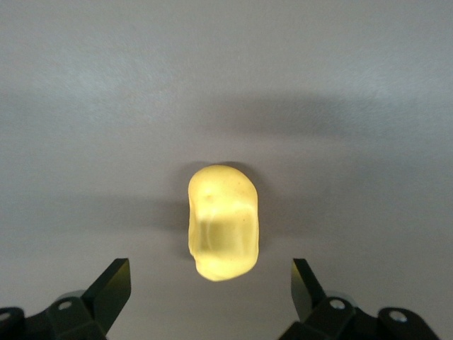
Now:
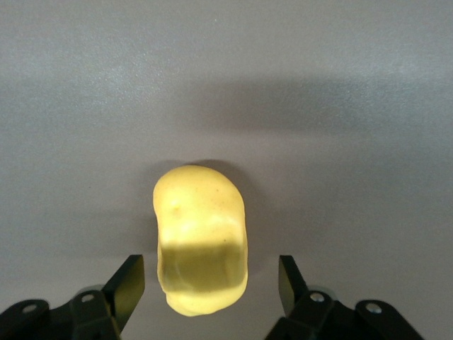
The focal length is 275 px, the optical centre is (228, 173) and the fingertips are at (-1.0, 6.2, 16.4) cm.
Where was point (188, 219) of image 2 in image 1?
[218, 204]
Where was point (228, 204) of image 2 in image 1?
[247, 193]
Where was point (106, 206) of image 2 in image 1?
[148, 195]
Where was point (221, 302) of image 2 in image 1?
[240, 269]
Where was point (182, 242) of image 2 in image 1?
[212, 220]
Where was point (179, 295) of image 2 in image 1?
[207, 262]
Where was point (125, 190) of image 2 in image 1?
[164, 183]
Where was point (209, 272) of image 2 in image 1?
[230, 244]
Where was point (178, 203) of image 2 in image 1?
[210, 192]
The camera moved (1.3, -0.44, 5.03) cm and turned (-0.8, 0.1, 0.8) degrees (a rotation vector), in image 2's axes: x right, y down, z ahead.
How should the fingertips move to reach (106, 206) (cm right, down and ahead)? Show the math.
Match in image 1: (148, 195)
Lens distortion: small
Corrected for the turn = (148, 195) rotated by (0.8, -0.1, -0.8) degrees = (148, 192)
Disparity in x = 148 - 106 = 42 px
Pixels from centre = 148 - 228 = -80 px
Depth = (focal length * move right - pixels from centre * move ahead) / disparity = (275 * 1.3 - (-80) * 5.03) / 42 = (357.5 - (-402.4)) / 42 = 759.9 / 42 = 18.1 cm
Right of the camera = (x - centre x) * depth / focal length = (106 - 228) * 18.1 / 275 = -8.0 cm
Down from the camera = (y - centre y) * depth / focal length = (206 - 173) * 18.1 / 275 = 2.2 cm
From the fingertips = (right, down, depth) - fingertips = (-8.0, 2.2, 18.1) - (-1.0, 6.2, 16.4) = (-7.0, -4.0, 1.7) cm
Would closing now pinch that exact spot? no
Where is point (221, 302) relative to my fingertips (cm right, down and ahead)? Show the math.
Match in image 1: (240, 269)
Lens distortion: small
Corrected for the turn = (240, 269) rotated by (0.8, -0.1, -0.8) degrees = (241, 265)
Disparity in y = 265 - 302 = -37 px
Pixels from centre = 265 - 173 = 92 px
Depth = (focal length * move down - pixels from centre * move ahead) / disparity = (275 * (-0.44) - 92 * 5.03) / (-37) = (-121 - 462.76) / (-37) = -583.76 / (-37) = 15.8 cm
Right of the camera = (x - centre x) * depth / focal length = (221 - 228) * 15.8 / 275 = -0.4 cm
Down from the camera = (y - centre y) * depth / focal length = (302 - 173) * 15.8 / 275 = 7.4 cm
From the fingertips = (right, down, depth) - fingertips = (-0.4, 7.4, 15.8) - (-1.0, 6.2, 16.4) = (0.6, 1.2, -0.6) cm
Would closing now pinch that exact spot? maybe
